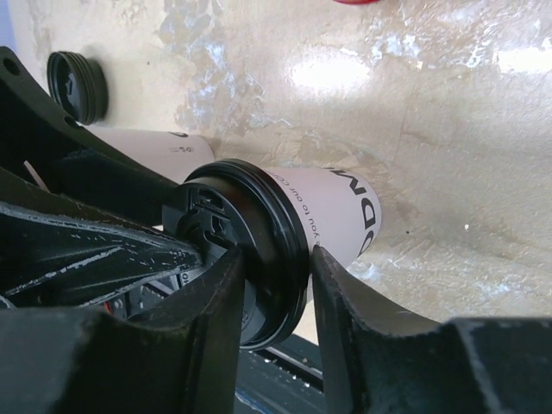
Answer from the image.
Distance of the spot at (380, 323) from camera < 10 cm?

yes

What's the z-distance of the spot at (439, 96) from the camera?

Estimated at 18.8 cm.

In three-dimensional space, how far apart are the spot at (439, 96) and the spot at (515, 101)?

About 3.7 cm apart.

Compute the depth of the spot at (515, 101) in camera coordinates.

About 16.6 cm.

